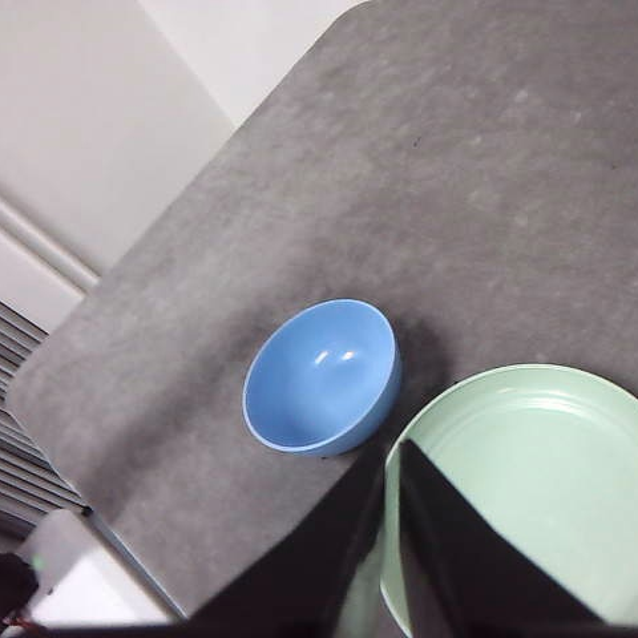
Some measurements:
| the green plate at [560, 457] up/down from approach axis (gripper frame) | Down by 0.160 metres |
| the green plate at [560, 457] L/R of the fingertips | Right |
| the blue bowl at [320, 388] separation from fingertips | 0.396 metres |
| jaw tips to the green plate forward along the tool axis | 0.234 metres |
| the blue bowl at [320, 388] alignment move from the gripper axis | Left by 0.059 metres, then down by 0.171 metres |
